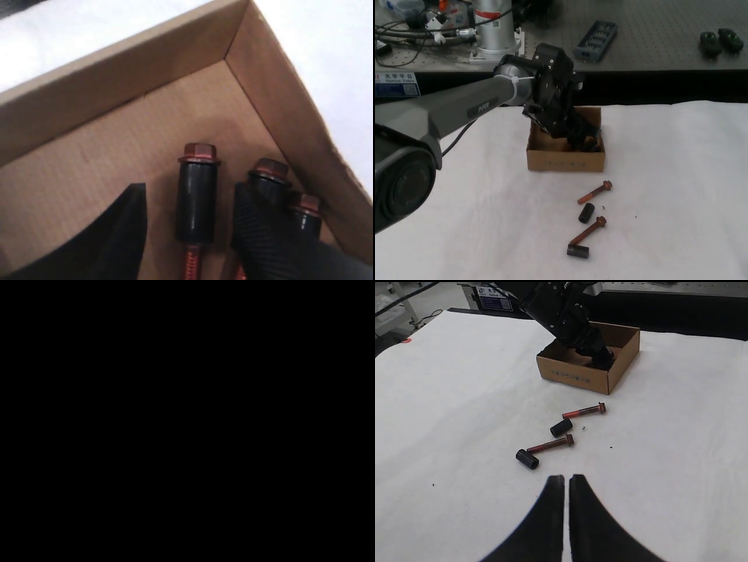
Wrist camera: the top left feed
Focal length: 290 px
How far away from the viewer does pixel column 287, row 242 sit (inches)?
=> Roughly 2.9 inches
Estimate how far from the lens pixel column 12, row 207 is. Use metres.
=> Roughly 0.130 metres
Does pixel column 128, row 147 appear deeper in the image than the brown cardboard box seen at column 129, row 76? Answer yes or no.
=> Yes
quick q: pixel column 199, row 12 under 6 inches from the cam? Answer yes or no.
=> Yes
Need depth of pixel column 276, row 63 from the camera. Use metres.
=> Roughly 0.117 metres
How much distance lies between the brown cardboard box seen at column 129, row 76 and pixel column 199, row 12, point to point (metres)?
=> Roughly 0.038 metres
